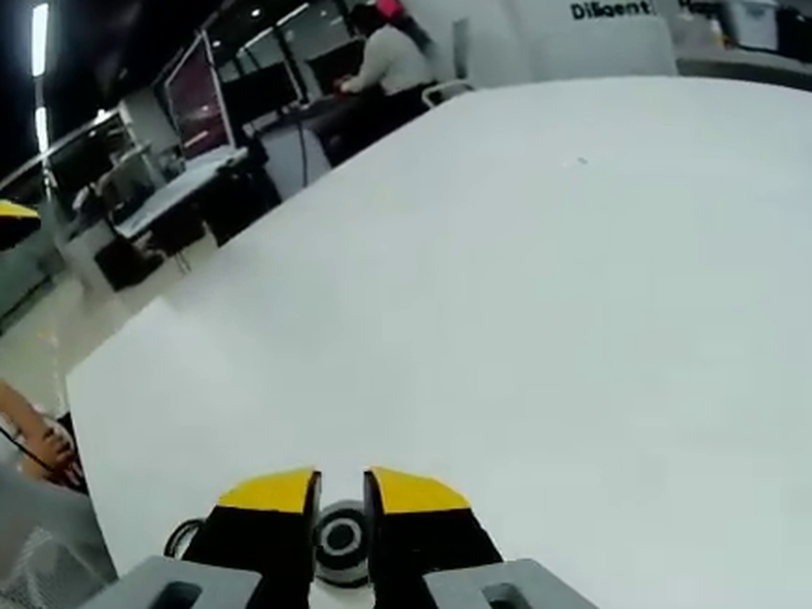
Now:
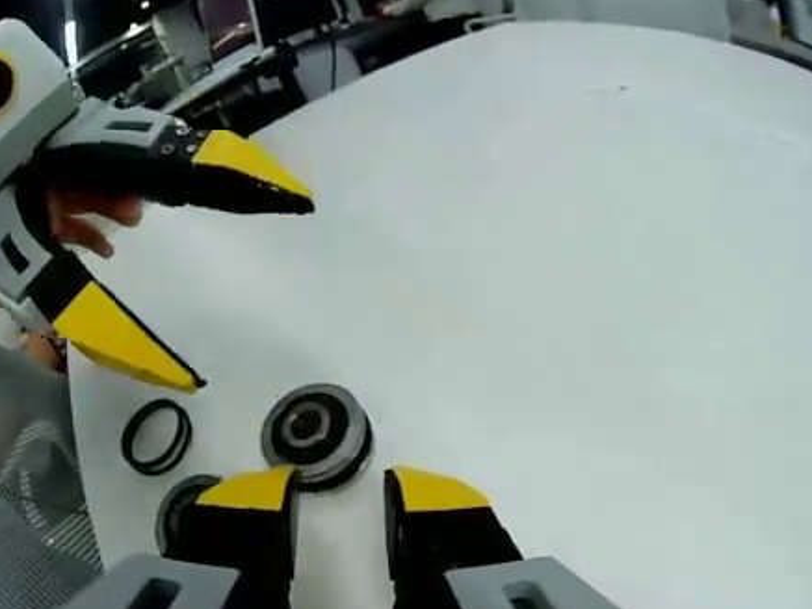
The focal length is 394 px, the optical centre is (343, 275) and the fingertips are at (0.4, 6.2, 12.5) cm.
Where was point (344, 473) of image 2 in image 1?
[366, 576]
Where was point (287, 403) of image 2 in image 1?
[319, 520]
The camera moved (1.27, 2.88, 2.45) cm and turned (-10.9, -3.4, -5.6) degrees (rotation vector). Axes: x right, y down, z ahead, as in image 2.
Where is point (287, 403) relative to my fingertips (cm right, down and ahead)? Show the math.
In image 1: (319, 520)
Lens distortion: too large to triangulate
Depth by eye ~ 15.2 cm
Right of the camera ~ -2.3 cm
Down from the camera ~ 5.2 cm
From the fingertips = (right, down, depth) - fingertips = (-2.3, 5.2, 15.2) - (0.4, 6.2, 12.5) = (-2.7, -1.0, 2.7) cm
Would the fingertips close on that exact spot? no
